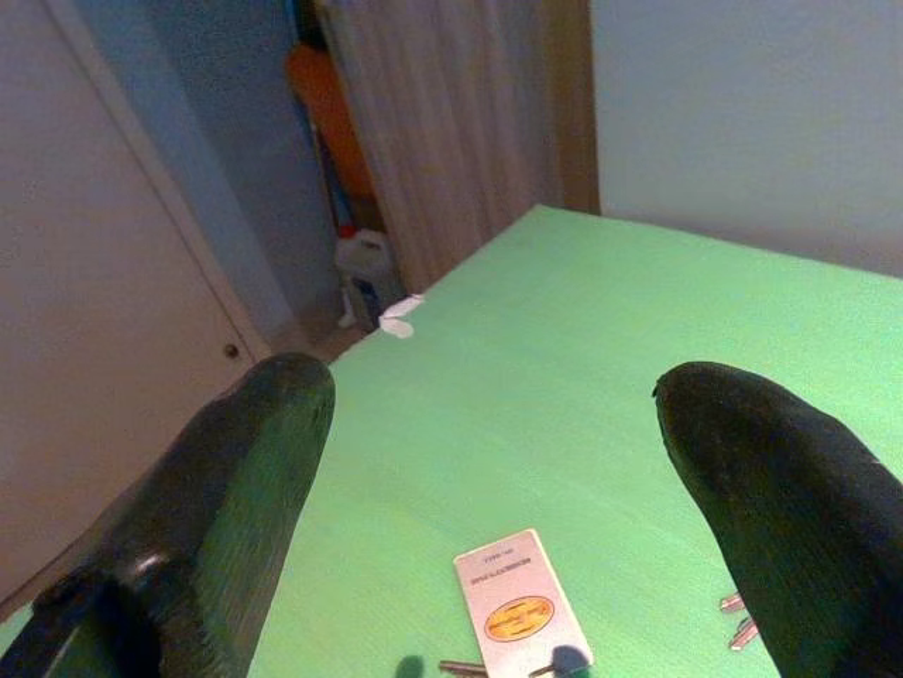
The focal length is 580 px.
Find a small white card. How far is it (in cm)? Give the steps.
Position in the image: (519, 620)
Edge pixels: (475, 629), (564, 594)
Size in pixels = √((564 - 475)² + (629 - 594)²) = 96 px
True size ≈ 5.0 cm
Distance from the camera = focal length × true size / size in pixels = 580 × 5.0 / 96 = 30.2 cm
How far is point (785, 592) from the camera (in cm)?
7.1
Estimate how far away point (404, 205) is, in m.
0.968
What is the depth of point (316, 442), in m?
0.097
